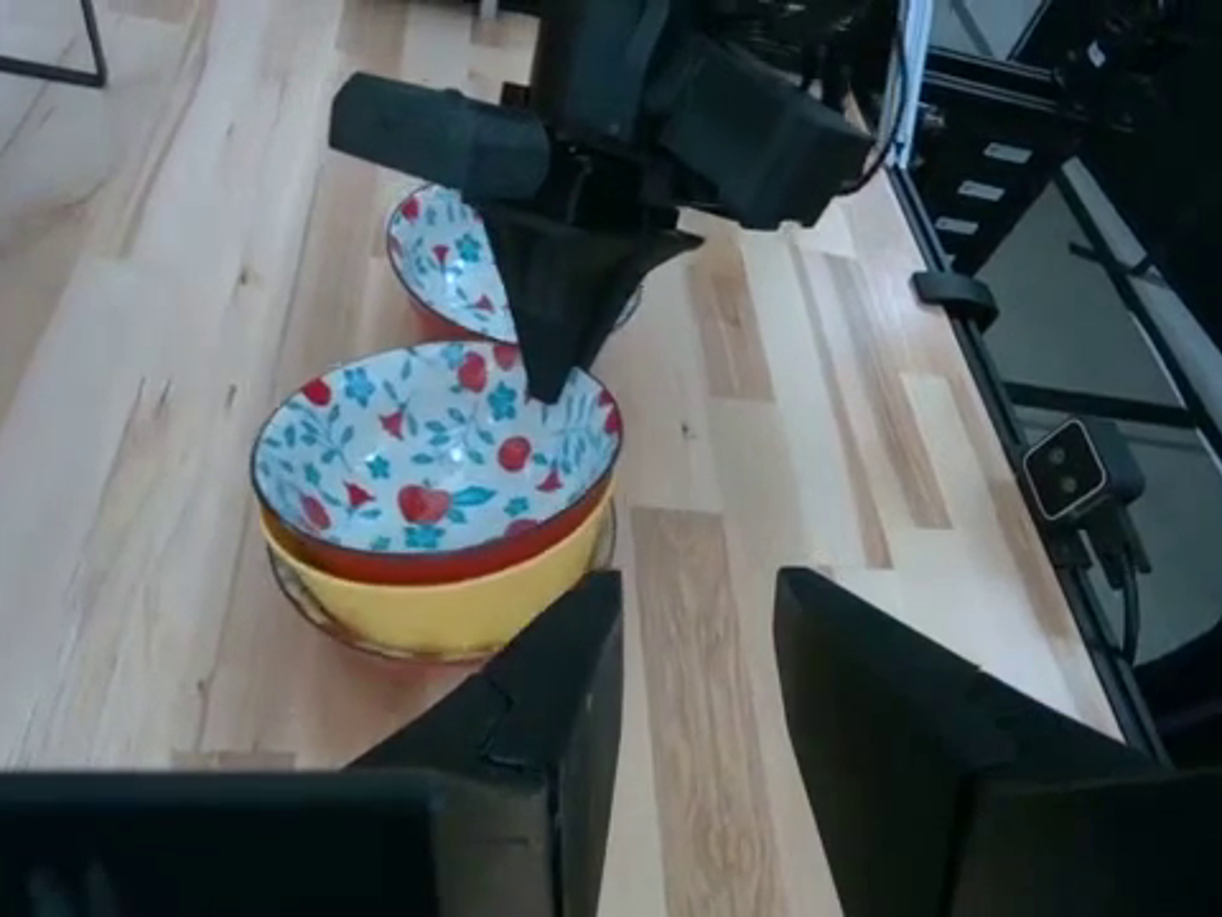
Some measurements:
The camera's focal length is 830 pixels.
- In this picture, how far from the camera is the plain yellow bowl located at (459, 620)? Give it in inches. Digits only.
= 9.6
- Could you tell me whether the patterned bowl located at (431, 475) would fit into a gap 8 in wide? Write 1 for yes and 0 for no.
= 1
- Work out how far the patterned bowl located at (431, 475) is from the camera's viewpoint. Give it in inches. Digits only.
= 12.3
